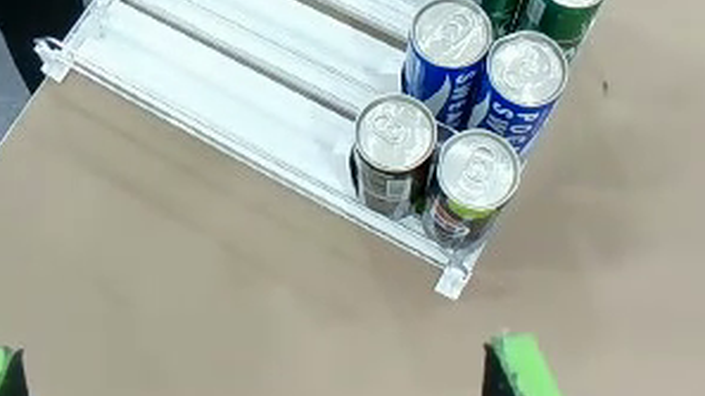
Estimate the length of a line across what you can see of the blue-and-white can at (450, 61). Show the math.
Real span ≈ 4.9 cm
Endpoints: (409, 51), (483, 69)
Span in the image = √((483 − 409)² + (69 − 51)²) = 76 px
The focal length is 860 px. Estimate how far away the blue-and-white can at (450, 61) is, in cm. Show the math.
Distance = focal length × real span ÷ span in the image = 860 × 4.9 ÷ 76 = 55.4 cm
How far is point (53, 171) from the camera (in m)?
0.666
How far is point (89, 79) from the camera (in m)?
0.695
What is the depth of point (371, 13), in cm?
68.7
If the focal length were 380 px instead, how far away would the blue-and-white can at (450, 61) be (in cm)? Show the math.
Distance = focal length × real span ÷ span in the image = 380 × 4.9 ÷ 76 = 24.5 cm
